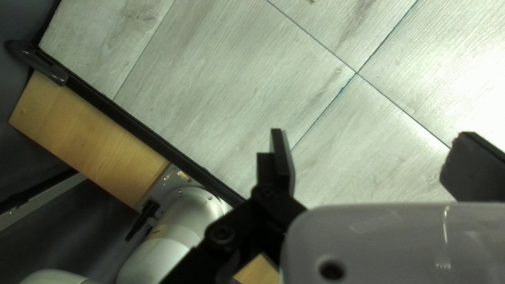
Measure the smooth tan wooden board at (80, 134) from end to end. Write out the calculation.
True span: about 28.4 cm
Endpoints: (22, 94), (152, 184)
Span in the image = sqrt((152 - 22)^2 + (184 - 94)^2) = 158 px
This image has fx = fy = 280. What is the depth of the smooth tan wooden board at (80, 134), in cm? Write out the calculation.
Distance = focal length * true span / span in the image = 280 * 28.4 / 158 = 50.3 cm
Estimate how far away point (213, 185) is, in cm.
52.9
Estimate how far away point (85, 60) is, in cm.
49.1
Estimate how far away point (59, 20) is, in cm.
48.0
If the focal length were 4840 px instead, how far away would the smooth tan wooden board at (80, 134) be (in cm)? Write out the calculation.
Distance = focal length * true span / span in the image = 4840 * 28.4 / 158 = 870.0 cm
